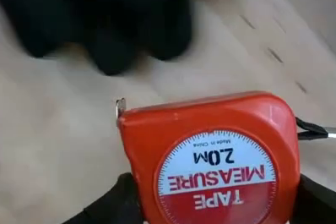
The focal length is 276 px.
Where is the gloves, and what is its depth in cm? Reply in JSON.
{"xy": [98, 22], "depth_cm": 11.5}
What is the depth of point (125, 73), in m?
0.142
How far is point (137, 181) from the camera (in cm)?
9.3
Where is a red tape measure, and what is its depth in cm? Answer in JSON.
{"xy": [208, 174], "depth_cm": 9.2}
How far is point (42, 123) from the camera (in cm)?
15.4
